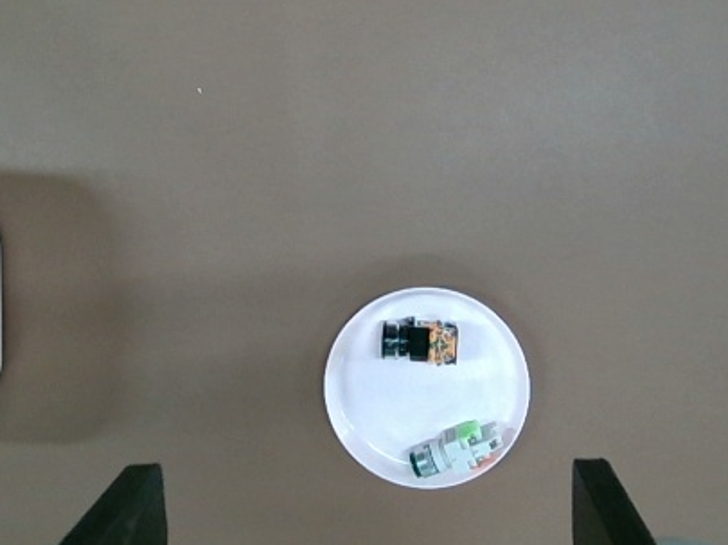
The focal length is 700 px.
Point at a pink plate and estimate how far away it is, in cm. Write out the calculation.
Position in the image: (356, 400)
Endpoints: (324, 388), (529, 388)
Apparent size = 529 - 324 = 205 px
Actual size ≈ 18.6 cm
Distance = focal length * actual size / apparent size = 700 * 18.6 / 205 = 63.5 cm
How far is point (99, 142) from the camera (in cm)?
64.1
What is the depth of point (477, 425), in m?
0.63
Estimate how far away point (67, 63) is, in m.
0.64
